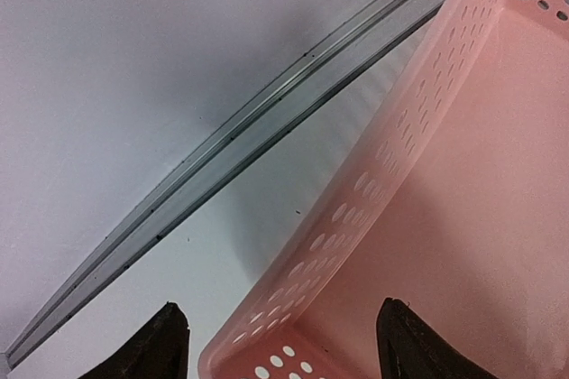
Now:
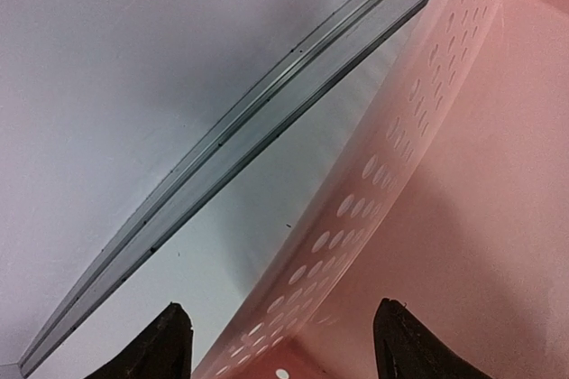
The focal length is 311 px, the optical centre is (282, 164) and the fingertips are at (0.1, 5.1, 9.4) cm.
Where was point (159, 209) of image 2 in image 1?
[167, 198]
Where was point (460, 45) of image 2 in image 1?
[458, 56]
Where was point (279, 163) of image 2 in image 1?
[289, 157]
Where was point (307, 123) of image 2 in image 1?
[317, 121]
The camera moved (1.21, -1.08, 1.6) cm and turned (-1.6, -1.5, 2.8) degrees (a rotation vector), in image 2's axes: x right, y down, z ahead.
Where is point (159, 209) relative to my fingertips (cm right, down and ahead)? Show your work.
Match in image 1: (167, 198)
Lens distortion: too large to triangulate
Depth ≈ 24.9 cm
Right of the camera ≈ -10.5 cm
Down from the camera ≈ 3.9 cm
Offset = (right, down, depth) − fingertips = (-10.5, 3.9, 24.9) − (0.1, 5.1, 9.4) = (-10.6, -1.2, 15.5) cm
Between the fingers? no
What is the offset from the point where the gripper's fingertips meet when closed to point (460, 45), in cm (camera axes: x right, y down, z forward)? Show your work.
Match in image 1: (458, 56)
Lens distortion: too large to triangulate
Depth ≈ 11.6 cm
Right of the camera ≈ 7.9 cm
Down from the camera ≈ -5.3 cm
Offset = (right, down, depth) − fingertips = (7.9, -5.3, 11.6) − (0.1, 5.1, 9.4) = (7.8, -10.4, 2.2) cm
Between the fingers? no
